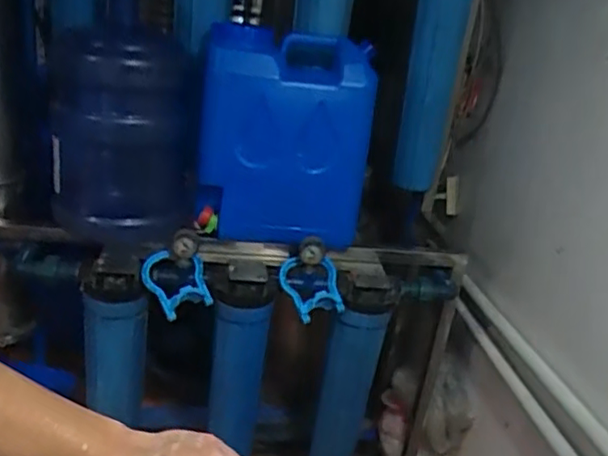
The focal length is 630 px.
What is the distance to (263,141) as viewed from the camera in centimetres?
110.9

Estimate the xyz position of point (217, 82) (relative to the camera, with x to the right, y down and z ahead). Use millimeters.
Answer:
(-146, -247, 1061)

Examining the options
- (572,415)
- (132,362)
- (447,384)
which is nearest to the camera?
(572,415)

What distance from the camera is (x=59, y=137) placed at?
108.0 cm

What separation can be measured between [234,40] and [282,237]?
37.8 centimetres

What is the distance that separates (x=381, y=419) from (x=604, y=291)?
2.142 ft

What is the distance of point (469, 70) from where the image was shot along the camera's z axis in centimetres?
153.0

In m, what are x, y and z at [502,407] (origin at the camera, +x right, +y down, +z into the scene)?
(0.427, 0.385, 1.345)

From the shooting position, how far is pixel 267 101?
1.110 meters

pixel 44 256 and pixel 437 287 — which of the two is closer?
pixel 44 256

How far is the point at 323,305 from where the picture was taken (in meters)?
1.196

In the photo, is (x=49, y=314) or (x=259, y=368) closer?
(x=49, y=314)

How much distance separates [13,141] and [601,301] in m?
1.308

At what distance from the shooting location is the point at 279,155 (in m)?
1.119

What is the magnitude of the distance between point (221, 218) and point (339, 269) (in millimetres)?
257

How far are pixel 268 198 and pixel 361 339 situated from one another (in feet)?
1.234

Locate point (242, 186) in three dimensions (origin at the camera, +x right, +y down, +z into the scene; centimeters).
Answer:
(-11.3, -7.6, 114.3)

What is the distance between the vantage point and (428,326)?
1648mm

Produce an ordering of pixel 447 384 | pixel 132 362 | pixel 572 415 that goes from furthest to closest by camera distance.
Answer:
1. pixel 447 384
2. pixel 132 362
3. pixel 572 415

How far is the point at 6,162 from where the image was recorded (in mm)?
1157

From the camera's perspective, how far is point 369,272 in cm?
125.6

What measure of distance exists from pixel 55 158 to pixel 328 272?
1.774 feet
